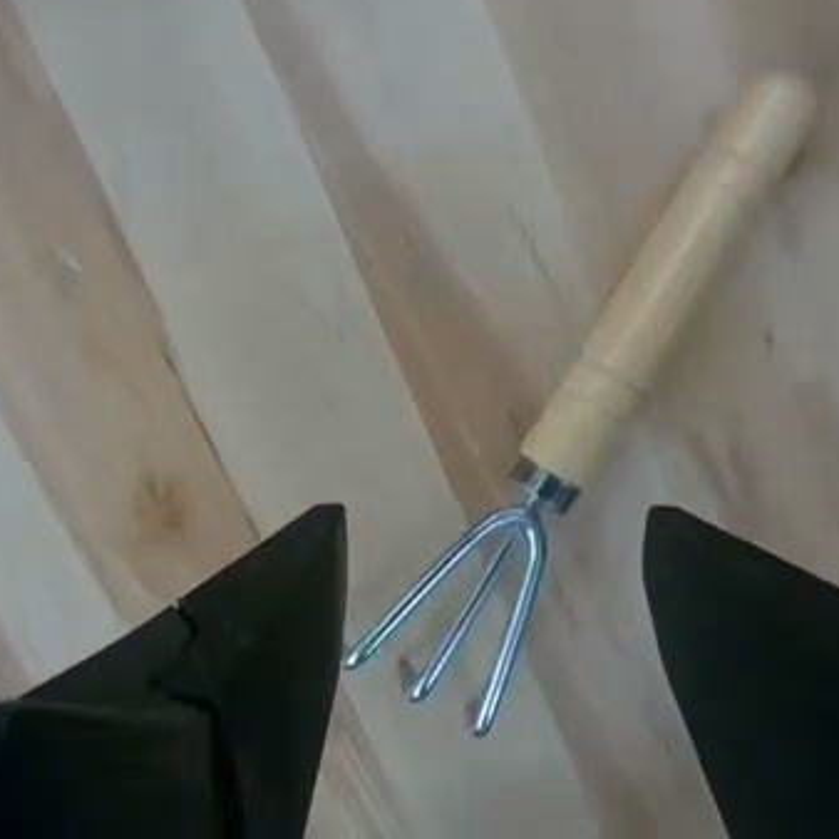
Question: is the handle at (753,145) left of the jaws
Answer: no

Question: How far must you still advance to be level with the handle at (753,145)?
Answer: Estimated 0.088 meters.

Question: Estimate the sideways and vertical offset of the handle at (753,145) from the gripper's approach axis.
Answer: Go 0.061 meters right and 0.048 meters up.

